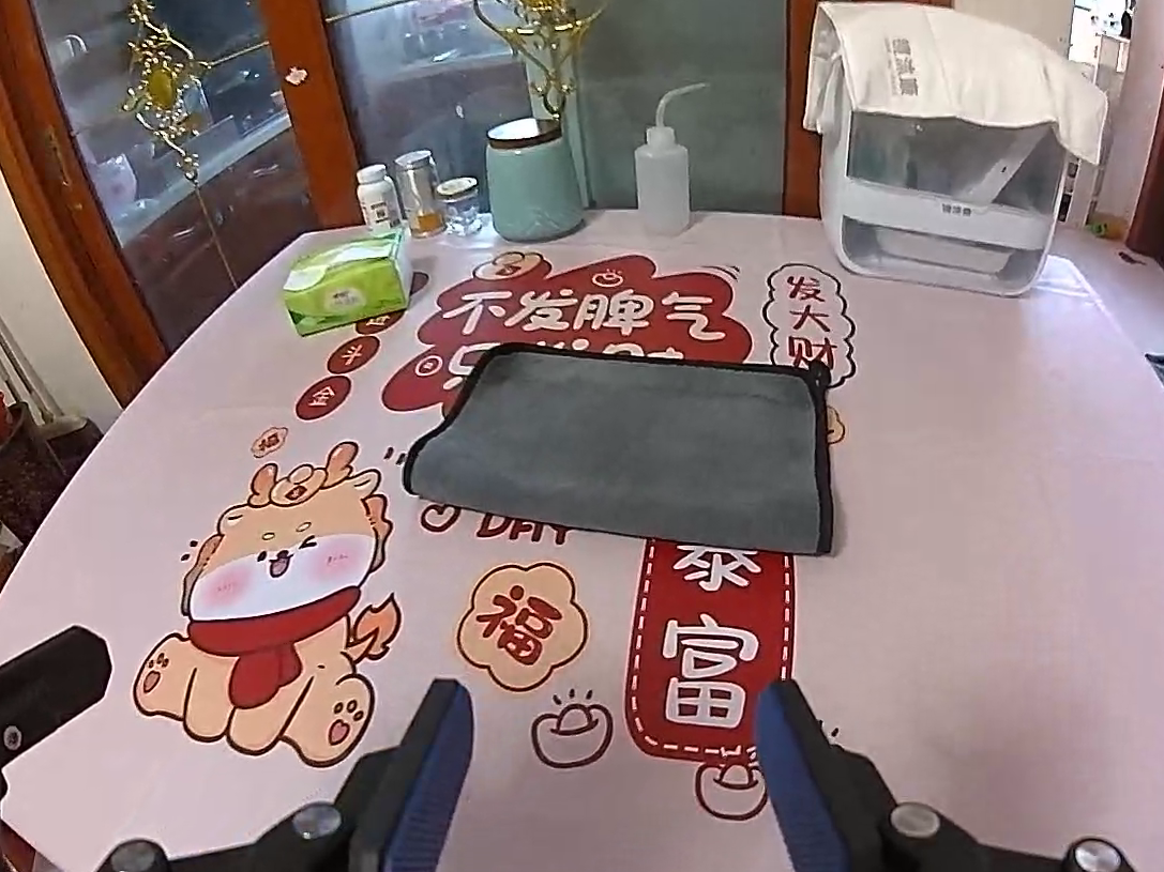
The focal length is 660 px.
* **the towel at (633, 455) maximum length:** 30 centimeters.
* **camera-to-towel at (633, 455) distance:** 46 centimeters.
